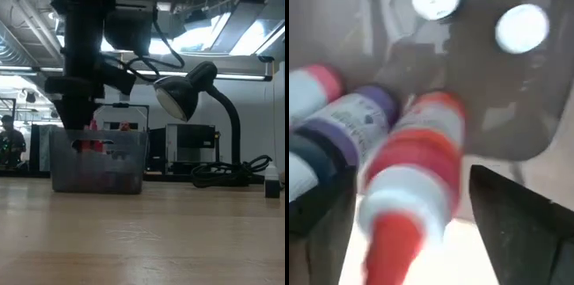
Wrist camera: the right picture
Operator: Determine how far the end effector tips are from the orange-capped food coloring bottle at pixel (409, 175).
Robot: 2.5 centimetres
